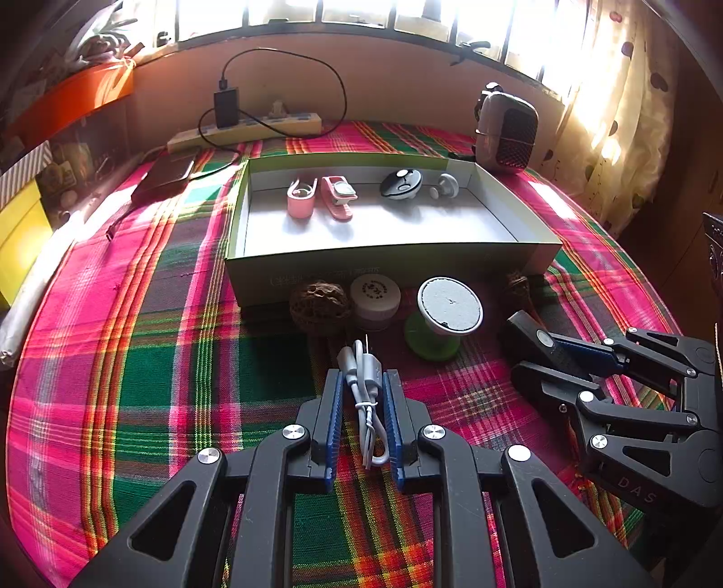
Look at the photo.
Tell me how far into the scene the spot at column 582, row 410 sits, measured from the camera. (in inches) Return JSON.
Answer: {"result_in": 3.4}
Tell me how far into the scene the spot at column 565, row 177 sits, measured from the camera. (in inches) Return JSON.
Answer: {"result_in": 22.8}
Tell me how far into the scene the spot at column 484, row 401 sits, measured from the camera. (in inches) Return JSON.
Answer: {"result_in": 5.1}
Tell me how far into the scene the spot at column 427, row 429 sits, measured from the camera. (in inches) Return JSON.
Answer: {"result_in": 3.1}
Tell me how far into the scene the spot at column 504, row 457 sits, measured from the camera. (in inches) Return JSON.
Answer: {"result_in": 2.5}
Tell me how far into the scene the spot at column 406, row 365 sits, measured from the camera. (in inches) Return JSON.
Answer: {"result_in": 5.4}
